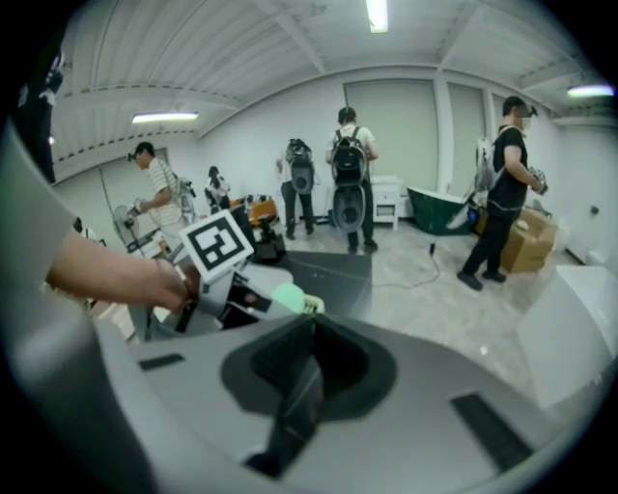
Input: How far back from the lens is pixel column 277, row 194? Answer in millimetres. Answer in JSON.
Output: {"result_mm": 3194}
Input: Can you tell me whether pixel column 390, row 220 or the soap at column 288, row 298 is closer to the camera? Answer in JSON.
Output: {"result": "soap at column 288, row 298"}
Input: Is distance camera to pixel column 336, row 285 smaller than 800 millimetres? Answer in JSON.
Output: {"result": true}
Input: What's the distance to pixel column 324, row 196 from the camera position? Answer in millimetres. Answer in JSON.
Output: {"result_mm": 2872}
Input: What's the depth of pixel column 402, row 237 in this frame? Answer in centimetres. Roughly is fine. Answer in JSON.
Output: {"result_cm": 195}
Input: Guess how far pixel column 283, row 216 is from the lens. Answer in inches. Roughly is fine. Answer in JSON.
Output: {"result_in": 124}
